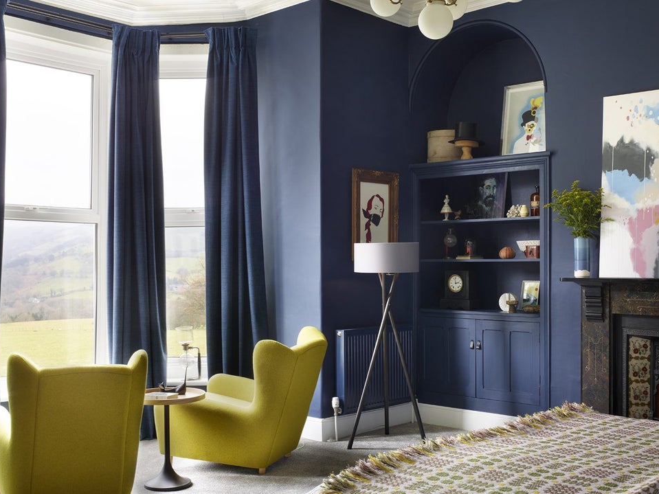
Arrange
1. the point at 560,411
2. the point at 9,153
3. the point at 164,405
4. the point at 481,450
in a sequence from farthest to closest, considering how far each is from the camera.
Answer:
the point at 9,153 > the point at 164,405 > the point at 560,411 > the point at 481,450

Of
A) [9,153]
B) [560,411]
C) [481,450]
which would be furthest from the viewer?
[9,153]

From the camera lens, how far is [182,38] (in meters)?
5.61

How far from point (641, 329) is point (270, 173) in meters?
2.85

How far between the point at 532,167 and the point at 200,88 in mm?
2641

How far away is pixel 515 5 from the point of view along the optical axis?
5426 mm

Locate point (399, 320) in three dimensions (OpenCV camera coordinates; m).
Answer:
(0.57, 0.59, 5.88)

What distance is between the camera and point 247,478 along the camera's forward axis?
4361 millimetres

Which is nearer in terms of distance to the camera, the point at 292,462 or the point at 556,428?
the point at 556,428

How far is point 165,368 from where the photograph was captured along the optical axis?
5.38 meters

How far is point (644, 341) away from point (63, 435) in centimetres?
347

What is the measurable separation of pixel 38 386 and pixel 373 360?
2.39 metres

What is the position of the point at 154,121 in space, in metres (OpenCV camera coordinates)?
(-1.29, -0.93, 5.40)

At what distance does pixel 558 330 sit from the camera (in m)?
5.14

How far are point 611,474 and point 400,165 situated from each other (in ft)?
13.4

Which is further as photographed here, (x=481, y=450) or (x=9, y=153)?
(x=9, y=153)

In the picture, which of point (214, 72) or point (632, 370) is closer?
point (632, 370)

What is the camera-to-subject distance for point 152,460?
4.76 meters

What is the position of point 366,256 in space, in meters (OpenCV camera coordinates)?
(0.25, 0.07, 4.96)

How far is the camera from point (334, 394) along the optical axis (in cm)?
539

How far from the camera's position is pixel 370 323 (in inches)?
223

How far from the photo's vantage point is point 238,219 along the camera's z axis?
5498mm

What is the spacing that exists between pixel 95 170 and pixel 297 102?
160 cm
